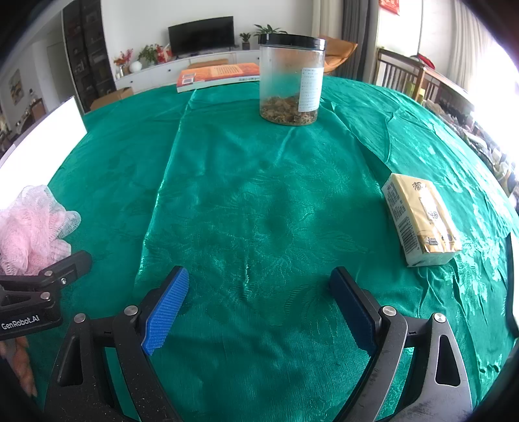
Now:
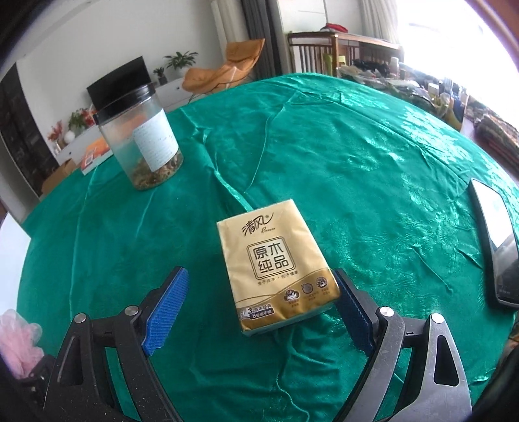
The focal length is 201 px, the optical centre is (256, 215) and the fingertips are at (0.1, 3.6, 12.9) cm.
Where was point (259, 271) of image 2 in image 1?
[429, 216]
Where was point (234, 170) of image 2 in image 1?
[370, 144]
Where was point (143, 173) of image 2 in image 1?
[278, 110]
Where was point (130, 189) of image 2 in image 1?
[256, 118]
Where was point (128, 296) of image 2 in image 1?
[275, 207]
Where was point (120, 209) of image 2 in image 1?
[246, 129]
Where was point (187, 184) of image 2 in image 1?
[330, 136]
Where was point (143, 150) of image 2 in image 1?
[303, 89]
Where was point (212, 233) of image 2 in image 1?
[367, 183]
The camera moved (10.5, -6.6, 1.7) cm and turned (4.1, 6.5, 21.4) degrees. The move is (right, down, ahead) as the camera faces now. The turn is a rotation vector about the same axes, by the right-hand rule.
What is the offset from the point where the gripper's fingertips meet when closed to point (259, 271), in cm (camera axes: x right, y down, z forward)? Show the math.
In image 1: (429, 216)
Lens distortion: too large to triangulate
Depth by eye ≈ 10.5 cm
Right of the camera = (x - centre x) * depth / focal length = (259 - 256) * 10.5 / 201 = 0.2 cm
Down from the camera = (y - centre y) * depth / focal length = (271 - 215) * 10.5 / 201 = 2.9 cm
Offset = (right, down, depth) - fingertips = (0.2, 2.9, 10.5) - (0.1, 3.6, 12.9) = (0.1, -0.7, -2.4) cm
Between the fingers? maybe
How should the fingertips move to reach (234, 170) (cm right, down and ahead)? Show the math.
In image 1: (370, 144)
Lens distortion: too large to triangulate
Depth by eye ≈ 21.7 cm
Right of the camera ≈ -2.5 cm
Down from the camera ≈ -5.0 cm
Offset = (right, down, depth) - fingertips = (-2.5, -5.0, 21.7) - (0.1, 3.6, 12.9) = (-2.6, -8.6, 8.8) cm
Between the fingers? no
